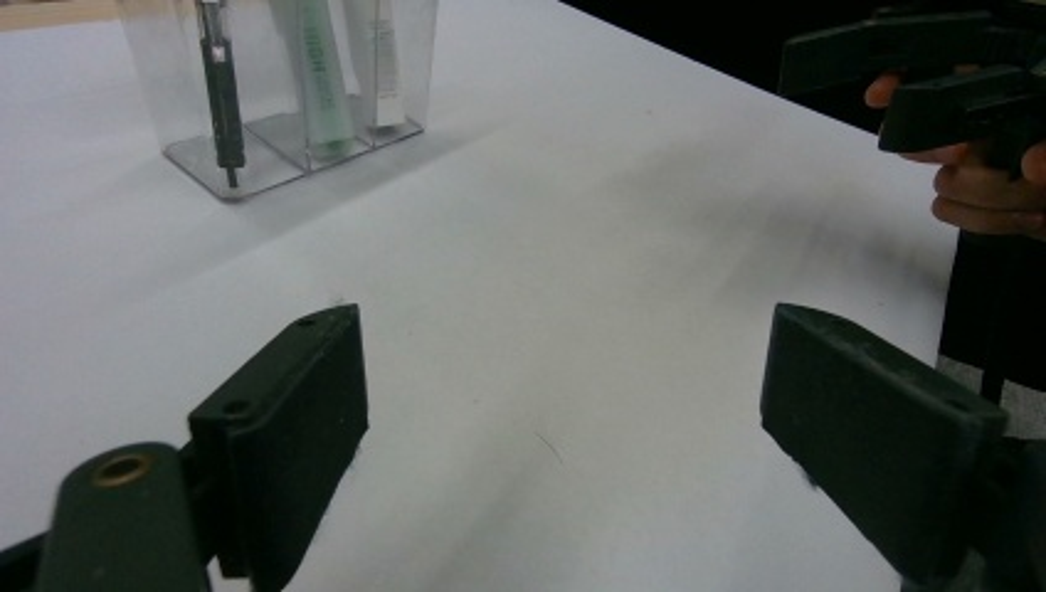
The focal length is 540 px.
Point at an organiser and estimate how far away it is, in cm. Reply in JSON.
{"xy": [284, 80], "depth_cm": 22.4}
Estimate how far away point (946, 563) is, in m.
0.06
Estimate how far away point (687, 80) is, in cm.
48.0
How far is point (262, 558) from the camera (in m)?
0.07
